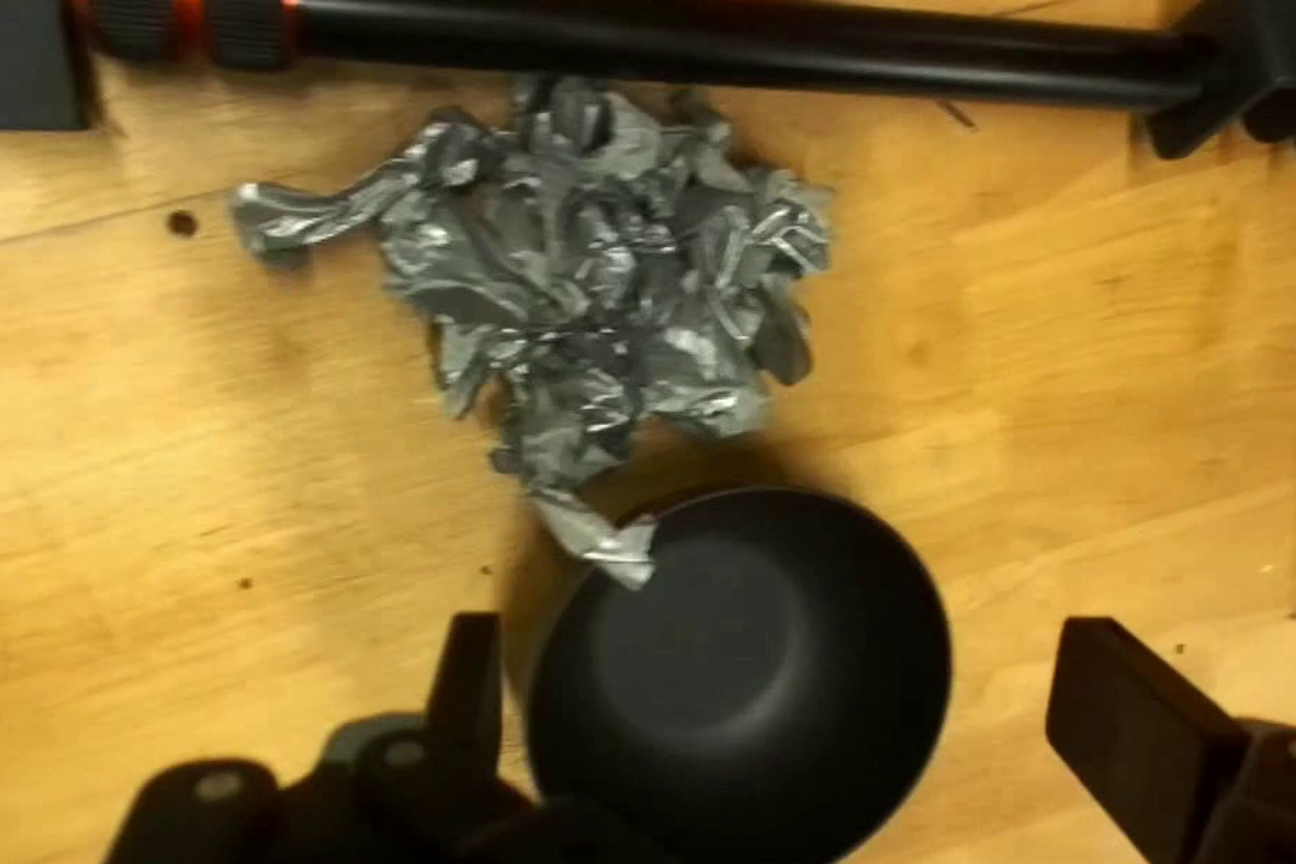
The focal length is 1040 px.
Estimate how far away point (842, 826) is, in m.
0.430
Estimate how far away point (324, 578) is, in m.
0.406
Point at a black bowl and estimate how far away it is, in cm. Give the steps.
Pixel: (737, 689)
Endpoints: (576, 590), (926, 760)
Span in pixels = √((926 − 576)² + (760 − 590)²) = 389 px
Actual span ≈ 15.6 cm
Distance = focal length × actual span / span in pixels = 1040 × 15.6 / 389 = 41.7 cm
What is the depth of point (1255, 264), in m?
0.448
